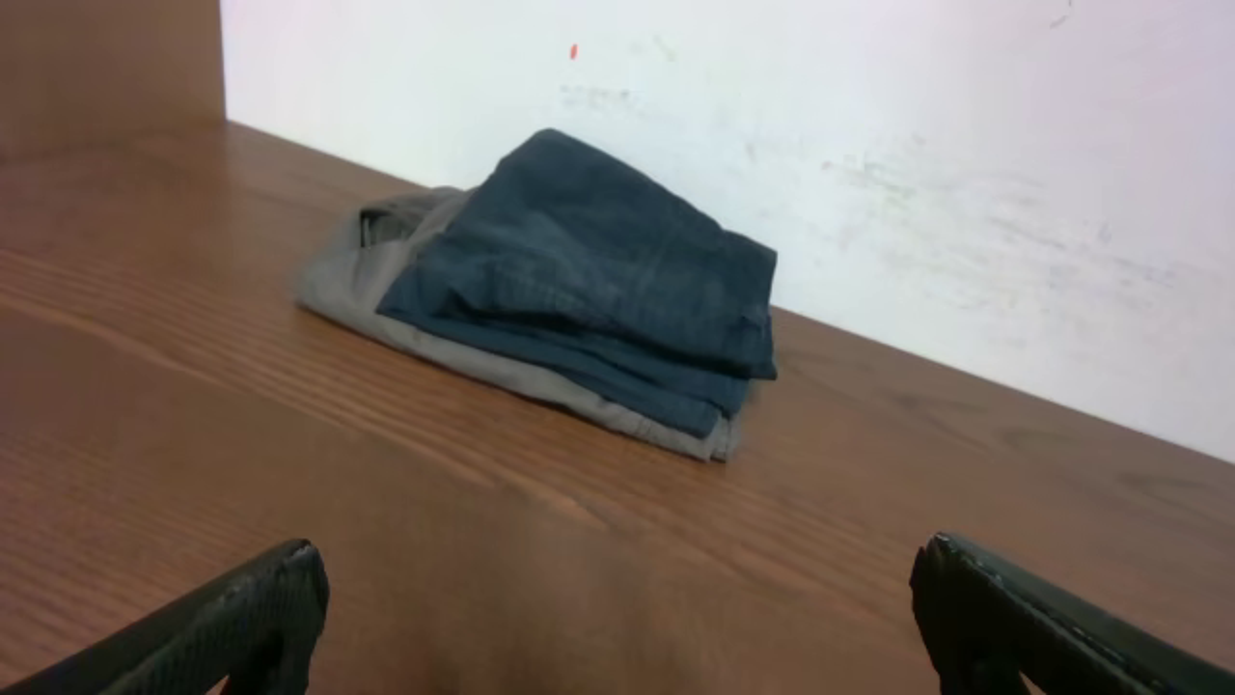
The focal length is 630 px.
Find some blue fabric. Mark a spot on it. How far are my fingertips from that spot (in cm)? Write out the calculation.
Where the fingertips would meet: pixel (615, 570), depth ≈ 9.5 cm
Blue fabric: pixel (585, 278), depth ≈ 39.4 cm
Ahead = object depth - fingertip depth = 39.4 - 9.5 = 29.9 cm
Right of the fingertips ≈ -2.2 cm
Down from the fingertips ≈ -7.7 cm
Distance = √(ahead² + right² + down²) = √(29.9² + (-2.2)² + (-7.7)²) = 31.0 cm
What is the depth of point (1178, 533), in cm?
46.2
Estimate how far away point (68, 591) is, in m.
0.231
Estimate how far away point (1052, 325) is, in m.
0.558
